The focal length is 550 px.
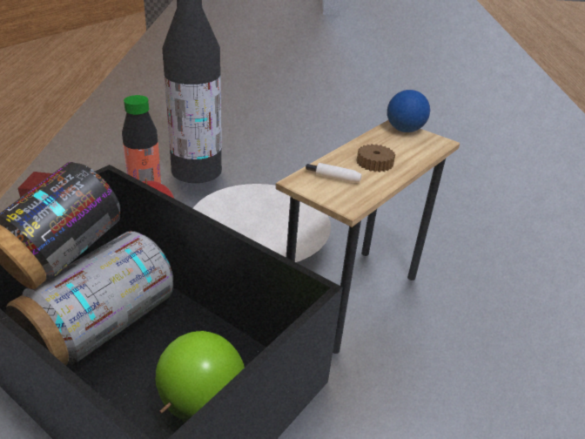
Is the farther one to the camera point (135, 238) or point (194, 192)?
point (194, 192)

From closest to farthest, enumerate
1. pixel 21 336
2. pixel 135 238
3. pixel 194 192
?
pixel 21 336 → pixel 135 238 → pixel 194 192

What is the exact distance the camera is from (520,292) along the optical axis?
2.119 ft

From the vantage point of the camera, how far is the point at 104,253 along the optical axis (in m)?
0.522

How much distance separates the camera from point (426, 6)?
5.617 ft

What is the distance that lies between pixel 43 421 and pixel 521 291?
20.37 inches

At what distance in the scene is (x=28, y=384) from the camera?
424 millimetres

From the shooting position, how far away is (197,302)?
0.591 m

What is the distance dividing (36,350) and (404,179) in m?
0.328

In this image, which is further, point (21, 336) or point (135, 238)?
point (135, 238)

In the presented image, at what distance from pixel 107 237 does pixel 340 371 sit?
0.300 metres

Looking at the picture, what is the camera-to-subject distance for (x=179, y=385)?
42.9 cm

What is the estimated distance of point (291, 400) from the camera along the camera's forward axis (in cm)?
45.9

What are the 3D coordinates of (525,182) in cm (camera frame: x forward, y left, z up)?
(85.5, -35.3, 5.6)

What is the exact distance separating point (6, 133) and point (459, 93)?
74.56 inches

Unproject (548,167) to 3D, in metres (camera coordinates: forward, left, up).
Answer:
(0.898, -0.408, 0.083)

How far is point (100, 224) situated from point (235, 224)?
24.3cm

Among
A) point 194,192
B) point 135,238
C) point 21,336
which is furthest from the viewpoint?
point 194,192

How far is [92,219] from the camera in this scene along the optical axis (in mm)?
481

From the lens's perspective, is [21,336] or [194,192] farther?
[194,192]

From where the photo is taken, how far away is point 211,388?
1.409 ft

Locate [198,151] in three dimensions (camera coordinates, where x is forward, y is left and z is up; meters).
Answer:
(0.767, 0.133, 0.095)

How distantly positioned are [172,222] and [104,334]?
4.98 inches
